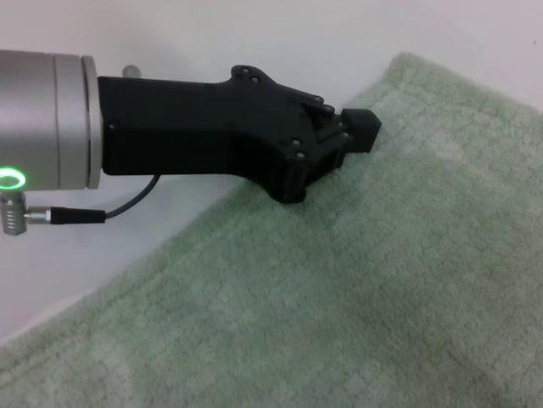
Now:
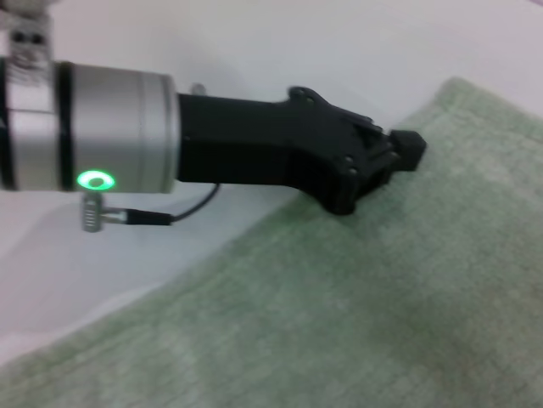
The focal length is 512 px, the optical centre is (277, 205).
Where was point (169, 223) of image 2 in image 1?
[103, 221]
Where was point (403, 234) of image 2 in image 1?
[353, 220]
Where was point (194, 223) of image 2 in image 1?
[132, 221]
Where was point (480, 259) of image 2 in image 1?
[434, 242]
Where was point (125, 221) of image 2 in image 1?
[50, 221]
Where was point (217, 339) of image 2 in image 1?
[156, 346]
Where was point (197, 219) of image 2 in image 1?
[135, 216]
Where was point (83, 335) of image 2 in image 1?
[9, 350]
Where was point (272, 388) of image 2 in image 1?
[216, 396]
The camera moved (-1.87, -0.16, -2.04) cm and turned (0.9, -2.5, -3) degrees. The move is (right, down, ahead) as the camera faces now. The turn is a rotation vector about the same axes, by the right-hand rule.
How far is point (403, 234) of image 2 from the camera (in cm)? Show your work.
In image 1: (353, 220)
Lens distortion: small
Corrected for the turn = (353, 220) rotated by (-0.9, 2.5, 3) degrees = (375, 233)
Shift in x = 375 − 403 = -28 px
Pixels from centre = 375 − 277 = 98 px
Depth = (focal length × move right − pixels from centre × move ahead) / shift = (512 × (-1.87) − 98 × (-2.04)) / (-28) = (-957.44 − (-199.92)) / (-28) = -757.52 / (-28) = 27.1 cm
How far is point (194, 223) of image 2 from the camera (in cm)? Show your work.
In image 1: (132, 221)
Lens distortion: small
Corrected for the turn = (132, 221) rotated by (-0.9, 2.5, 3) degrees = (155, 222)
Shift in x = 155 − 194 = -39 px
Pixels from centre = 155 − 277 = -122 px
Depth = (focal length × move right − pixels from centre × move ahead) / shift = (512 × (-1.87) − (-122) × (-2.04)) / (-39) = (-957.44 − 248.88) / (-39) = -1206.32 / (-39) = 30.9 cm
